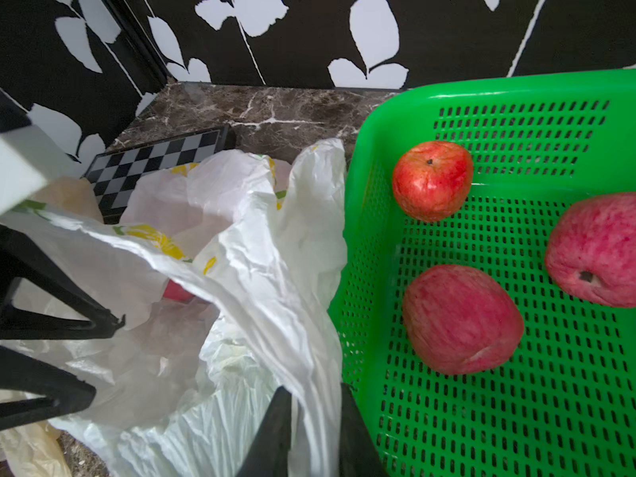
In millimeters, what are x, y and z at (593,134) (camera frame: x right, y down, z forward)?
(243, -86, 249)

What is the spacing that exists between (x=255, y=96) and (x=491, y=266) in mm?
476

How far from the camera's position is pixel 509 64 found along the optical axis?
0.38 m

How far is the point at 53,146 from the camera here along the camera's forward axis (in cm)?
12.0

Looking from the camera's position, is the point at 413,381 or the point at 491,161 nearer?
the point at 413,381

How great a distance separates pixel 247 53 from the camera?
53.2 cm

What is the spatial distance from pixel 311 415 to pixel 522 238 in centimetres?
28.4

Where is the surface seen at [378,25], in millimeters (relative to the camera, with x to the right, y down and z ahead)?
(88, -295, 409)

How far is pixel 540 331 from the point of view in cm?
22.7

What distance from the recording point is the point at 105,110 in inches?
23.01

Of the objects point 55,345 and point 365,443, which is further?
point 55,345

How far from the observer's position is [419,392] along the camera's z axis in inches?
8.79

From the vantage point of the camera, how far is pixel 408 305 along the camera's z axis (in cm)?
20.7

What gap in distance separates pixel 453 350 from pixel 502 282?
113 millimetres

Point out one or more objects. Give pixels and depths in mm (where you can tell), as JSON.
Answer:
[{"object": "bag", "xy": [260, 248]}, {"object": "basket", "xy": [508, 89], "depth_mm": 246}, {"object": "apple", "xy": [178, 291]}]

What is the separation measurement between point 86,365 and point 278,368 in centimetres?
18.6

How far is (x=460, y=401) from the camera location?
8.45 inches

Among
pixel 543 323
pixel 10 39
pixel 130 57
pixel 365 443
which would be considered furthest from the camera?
pixel 130 57
